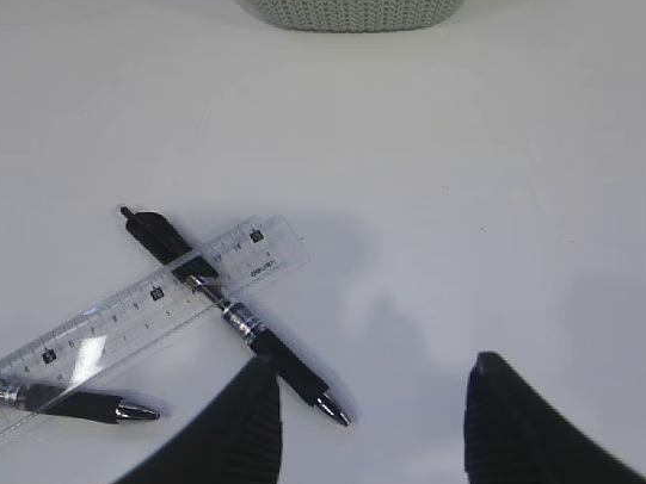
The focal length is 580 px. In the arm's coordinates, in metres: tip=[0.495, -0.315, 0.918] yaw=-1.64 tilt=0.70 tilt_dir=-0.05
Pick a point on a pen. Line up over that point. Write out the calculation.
Pen: at (24, 396)
Spot straight below the gripper: (371, 395)
Offset right in the picture ~ -0.142 m
Offset up in the picture ~ 0.002 m
Picture right, in the arm's axes = (cos(yaw), sin(yaw)) = (cos(-1.64), sin(-1.64)) = (-0.069, -0.998)
Picture up, in the arm's axes = (-sin(yaw), cos(yaw)) = (0.998, -0.069)
Move = offset right * picture right + offset up * picture up = -0.142 * (-0.069, -0.998) + 0.002 * (0.998, -0.069) = (0.012, 0.142) m
Target = tip + move = (0.495, -0.315) + (0.012, 0.142) = (0.507, -0.173) m
Length of the move = sqrt(0.012**2 + 0.142**2) = 0.143 m
Lined up to begin with (within 0.02 m)? 0.143 >= 0.02, so no
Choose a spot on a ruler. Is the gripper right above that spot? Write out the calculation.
Ruler: at (123, 326)
Spot straight below the gripper: (371, 395)
Offset right in the picture ~ -0.106 m
Offset up in the picture ~ 0.032 m
Picture right, in the arm's axes = (cos(yaw), sin(yaw)) = (cos(-1.64), sin(-1.64)) = (-0.069, -0.998)
Picture up, in the arm's axes = (-sin(yaw), cos(yaw)) = (0.998, -0.069)
Move = offset right * picture right + offset up * picture up = -0.106 * (-0.069, -0.998) + 0.032 * (0.998, -0.069) = (0.039, 0.104) m
Target = tip + move = (0.495, -0.315) + (0.039, 0.104) = (0.534, -0.211) m
Length of the move = sqrt(0.039**2 + 0.104**2) = 0.111 m
Lined up (within 0.02 m)? 0.111 >= 0.02, so no
